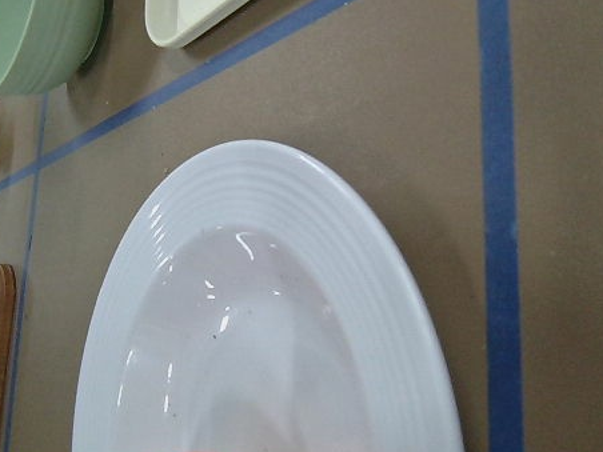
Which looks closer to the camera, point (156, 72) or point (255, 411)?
point (255, 411)

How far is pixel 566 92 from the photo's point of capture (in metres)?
0.172

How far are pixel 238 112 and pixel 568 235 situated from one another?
16.6 centimetres

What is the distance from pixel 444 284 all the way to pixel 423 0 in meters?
0.098

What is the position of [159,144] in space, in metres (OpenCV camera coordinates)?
(-0.079, -0.045, 0.339)

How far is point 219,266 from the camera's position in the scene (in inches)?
9.25

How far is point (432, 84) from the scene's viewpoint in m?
0.206

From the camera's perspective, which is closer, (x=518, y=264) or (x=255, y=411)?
(x=518, y=264)

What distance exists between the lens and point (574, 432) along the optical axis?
0.156 m

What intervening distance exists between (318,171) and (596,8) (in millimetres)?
86

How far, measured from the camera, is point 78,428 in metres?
0.288

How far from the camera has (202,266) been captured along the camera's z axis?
240mm

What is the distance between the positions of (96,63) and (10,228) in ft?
0.608

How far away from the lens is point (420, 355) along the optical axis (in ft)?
0.528

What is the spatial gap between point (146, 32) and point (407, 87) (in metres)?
0.219

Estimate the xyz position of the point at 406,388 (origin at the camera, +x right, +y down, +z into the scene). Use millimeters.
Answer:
(27, 43, 164)

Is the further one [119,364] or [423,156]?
[119,364]

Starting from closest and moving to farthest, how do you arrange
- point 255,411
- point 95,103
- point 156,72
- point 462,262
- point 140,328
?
1. point 462,262
2. point 255,411
3. point 140,328
4. point 156,72
5. point 95,103

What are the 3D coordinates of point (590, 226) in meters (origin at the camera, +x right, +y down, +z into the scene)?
(0.073, 0.000, 0.162)

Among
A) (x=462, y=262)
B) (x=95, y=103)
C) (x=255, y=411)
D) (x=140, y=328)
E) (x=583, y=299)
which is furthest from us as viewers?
(x=95, y=103)

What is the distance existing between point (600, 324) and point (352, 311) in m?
0.064

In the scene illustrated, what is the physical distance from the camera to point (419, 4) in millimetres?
215

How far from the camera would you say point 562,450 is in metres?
0.158
